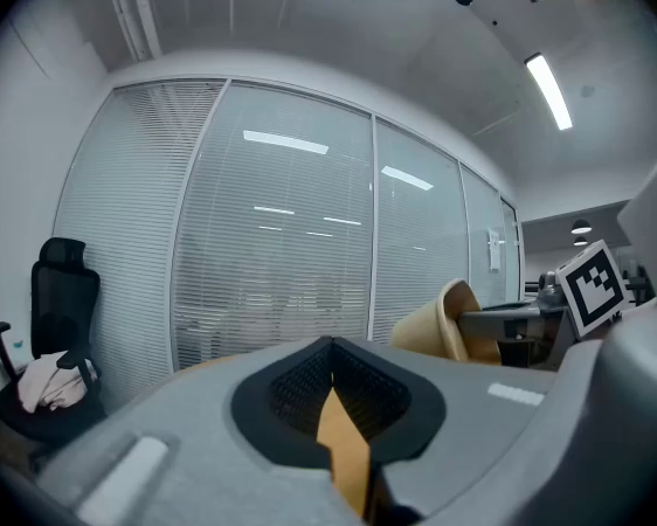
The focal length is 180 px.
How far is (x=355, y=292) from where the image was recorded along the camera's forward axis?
1.021 m

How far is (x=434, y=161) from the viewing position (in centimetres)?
132.3

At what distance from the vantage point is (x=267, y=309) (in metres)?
0.862

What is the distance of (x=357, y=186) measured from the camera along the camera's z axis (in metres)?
1.046

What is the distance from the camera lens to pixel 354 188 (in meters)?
1.039

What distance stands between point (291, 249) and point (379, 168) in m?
0.826

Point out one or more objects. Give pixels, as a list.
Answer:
- container (443, 319)

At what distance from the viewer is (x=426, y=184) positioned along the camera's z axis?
1.257 meters

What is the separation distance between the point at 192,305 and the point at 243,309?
0.263 meters

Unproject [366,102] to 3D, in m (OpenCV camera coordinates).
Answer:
(0.315, -1.337, 1.120)

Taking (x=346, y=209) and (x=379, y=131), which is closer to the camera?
(x=346, y=209)

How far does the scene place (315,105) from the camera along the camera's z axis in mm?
975

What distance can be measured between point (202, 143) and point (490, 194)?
9.897ft

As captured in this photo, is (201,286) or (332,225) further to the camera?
(332,225)

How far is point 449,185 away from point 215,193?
6.121 feet

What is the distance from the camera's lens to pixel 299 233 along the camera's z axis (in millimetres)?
926

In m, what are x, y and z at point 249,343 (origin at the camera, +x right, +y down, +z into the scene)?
(-0.401, 0.413, 0.826)

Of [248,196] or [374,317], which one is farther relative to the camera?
[374,317]
